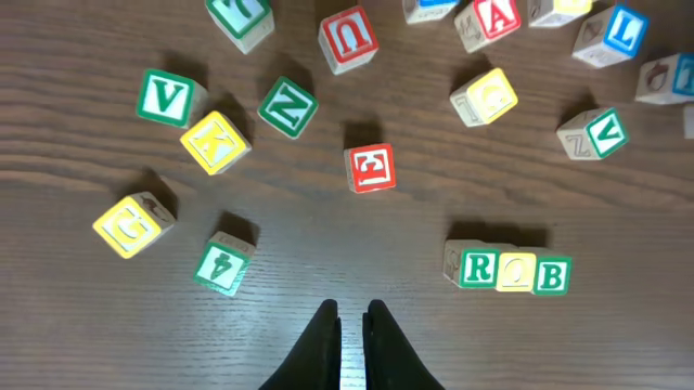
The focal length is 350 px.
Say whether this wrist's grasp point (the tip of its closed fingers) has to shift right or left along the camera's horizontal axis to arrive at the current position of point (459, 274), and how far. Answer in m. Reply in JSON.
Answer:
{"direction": "right", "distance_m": 0.082}

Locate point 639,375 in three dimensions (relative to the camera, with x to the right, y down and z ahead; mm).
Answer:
(272, 170, 328)

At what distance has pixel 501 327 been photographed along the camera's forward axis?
30.2cm

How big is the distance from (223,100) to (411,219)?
0.166m

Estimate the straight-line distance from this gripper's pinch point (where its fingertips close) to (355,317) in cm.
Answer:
19.7

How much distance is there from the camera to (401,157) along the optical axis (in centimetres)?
27.4

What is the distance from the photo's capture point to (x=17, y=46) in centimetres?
22.9

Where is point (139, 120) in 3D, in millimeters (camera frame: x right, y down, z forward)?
(-147, -52, 244)

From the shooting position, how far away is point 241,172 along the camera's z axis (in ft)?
0.844

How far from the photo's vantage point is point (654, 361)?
32.9 cm

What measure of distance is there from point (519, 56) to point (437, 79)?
7.2 centimetres

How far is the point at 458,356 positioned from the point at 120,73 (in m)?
0.339

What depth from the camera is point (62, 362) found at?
25.2 centimetres

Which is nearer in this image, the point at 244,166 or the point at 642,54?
the point at 244,166

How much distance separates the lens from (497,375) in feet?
1.004

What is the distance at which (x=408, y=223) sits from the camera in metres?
0.280

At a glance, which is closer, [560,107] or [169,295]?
[169,295]

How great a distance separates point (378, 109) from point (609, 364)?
31.6cm

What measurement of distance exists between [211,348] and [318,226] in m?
0.123

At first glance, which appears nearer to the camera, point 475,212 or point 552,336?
point 475,212

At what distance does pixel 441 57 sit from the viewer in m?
0.271

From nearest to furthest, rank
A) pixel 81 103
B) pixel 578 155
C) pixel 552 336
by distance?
pixel 81 103 < pixel 578 155 < pixel 552 336

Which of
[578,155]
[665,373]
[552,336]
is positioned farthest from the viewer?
[665,373]

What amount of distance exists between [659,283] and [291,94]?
0.367m

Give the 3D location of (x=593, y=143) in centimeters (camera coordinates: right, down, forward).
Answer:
(18.4, -3.9, 26.3)

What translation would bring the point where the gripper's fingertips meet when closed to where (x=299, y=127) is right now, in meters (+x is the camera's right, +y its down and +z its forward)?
(-0.032, -0.078, 0.135)

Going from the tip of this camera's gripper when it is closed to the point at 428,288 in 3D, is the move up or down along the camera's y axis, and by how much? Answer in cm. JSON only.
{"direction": "down", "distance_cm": 4.3}
